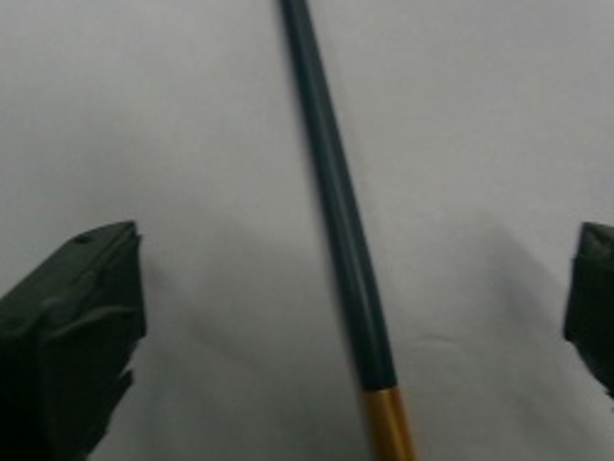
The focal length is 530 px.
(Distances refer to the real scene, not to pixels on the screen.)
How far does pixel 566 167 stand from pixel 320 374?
0.225 feet

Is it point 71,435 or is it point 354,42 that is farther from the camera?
point 354,42

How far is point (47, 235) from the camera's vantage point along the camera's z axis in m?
0.113

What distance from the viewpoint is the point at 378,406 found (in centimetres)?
10.8

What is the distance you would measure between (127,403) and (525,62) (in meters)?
0.112

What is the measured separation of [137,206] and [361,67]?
57mm

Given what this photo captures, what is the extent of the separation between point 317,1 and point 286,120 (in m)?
0.028

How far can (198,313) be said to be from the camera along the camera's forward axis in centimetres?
11.2

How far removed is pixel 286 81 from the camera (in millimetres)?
115

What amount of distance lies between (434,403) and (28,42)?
0.386ft

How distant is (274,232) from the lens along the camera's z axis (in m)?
0.113

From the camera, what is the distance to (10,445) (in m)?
0.063

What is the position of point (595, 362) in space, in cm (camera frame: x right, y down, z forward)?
(4.5, 2.1, 8.3)

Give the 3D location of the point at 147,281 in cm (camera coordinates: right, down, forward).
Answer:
(-3.4, 1.1, 11.2)

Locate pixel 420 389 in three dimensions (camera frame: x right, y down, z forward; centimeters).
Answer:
(2.4, 3.3, 11.1)

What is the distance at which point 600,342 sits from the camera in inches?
3.20

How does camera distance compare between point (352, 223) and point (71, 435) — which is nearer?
point (71, 435)

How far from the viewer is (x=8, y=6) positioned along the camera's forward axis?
0.117 m

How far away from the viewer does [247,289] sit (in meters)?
0.112

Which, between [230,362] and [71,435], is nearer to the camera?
[71,435]

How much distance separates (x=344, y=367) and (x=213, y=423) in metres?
0.030
